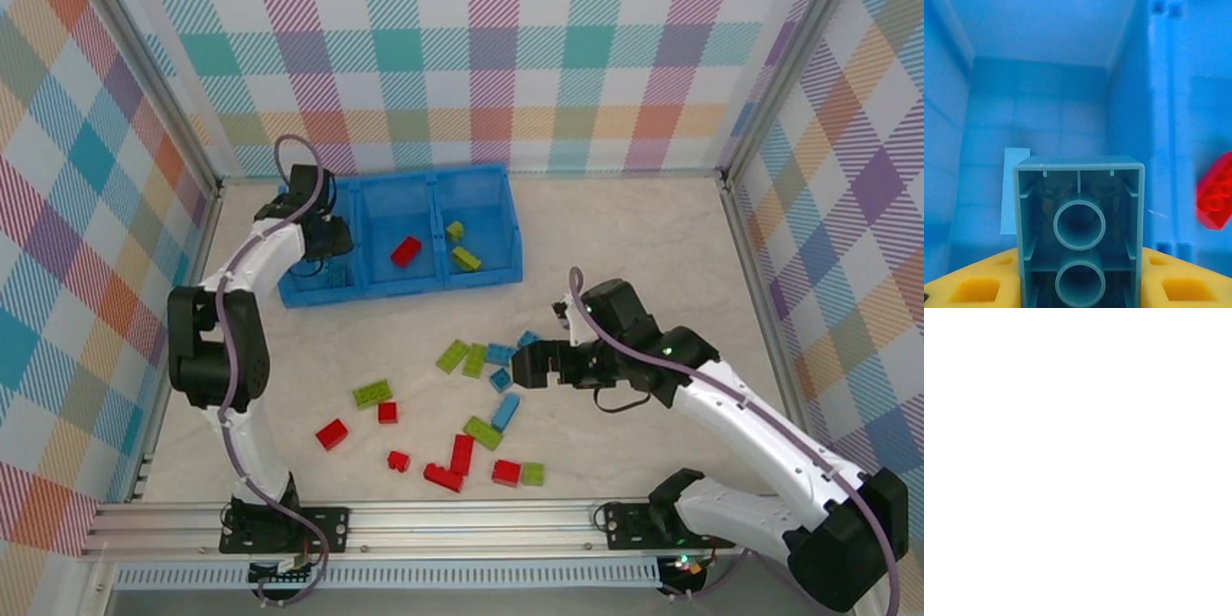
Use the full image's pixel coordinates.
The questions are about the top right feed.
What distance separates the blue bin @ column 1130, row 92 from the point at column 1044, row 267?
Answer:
5.6 in
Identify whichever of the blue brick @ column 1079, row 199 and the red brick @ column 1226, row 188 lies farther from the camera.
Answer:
The red brick
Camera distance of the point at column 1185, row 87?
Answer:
6.0 in
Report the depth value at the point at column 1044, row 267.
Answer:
2.8 in
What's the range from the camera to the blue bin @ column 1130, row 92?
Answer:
7.4 in
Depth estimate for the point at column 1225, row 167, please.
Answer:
9.4 in
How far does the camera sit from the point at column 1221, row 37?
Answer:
8.6 in
